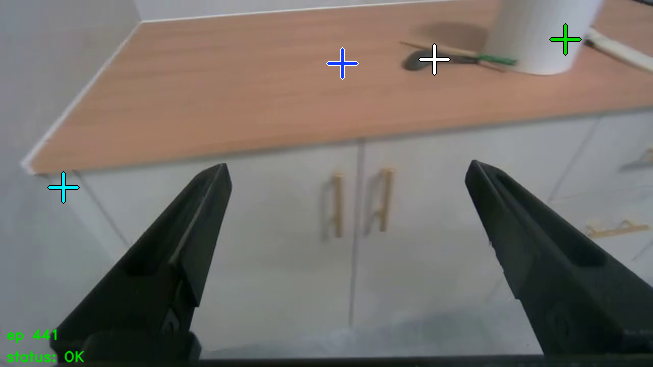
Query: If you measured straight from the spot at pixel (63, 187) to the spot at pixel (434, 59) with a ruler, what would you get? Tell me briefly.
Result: Best guess: 62.0 centimeters.
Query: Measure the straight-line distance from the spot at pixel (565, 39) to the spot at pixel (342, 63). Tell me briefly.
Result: ~36.9 centimeters
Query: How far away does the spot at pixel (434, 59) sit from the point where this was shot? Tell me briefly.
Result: 59.4 centimeters or so.
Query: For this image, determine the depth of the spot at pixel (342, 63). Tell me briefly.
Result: 63.0 centimeters from the camera.
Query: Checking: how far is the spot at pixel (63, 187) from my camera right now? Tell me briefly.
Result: 46.7 centimeters from the camera.
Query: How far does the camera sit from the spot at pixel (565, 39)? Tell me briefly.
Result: Roughly 53.6 centimeters from the viewpoint.
